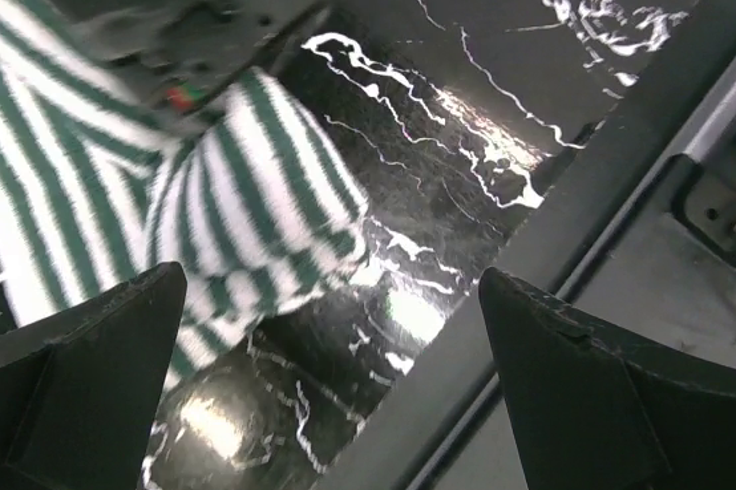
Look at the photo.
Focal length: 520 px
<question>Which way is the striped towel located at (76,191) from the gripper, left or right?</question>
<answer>That's left.</answer>
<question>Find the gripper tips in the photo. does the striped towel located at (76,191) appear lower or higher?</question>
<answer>In the photo, the striped towel located at (76,191) appears higher than the gripper tips.</answer>
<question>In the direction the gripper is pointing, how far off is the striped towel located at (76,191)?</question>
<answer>I'd say 3.0 inches.</answer>
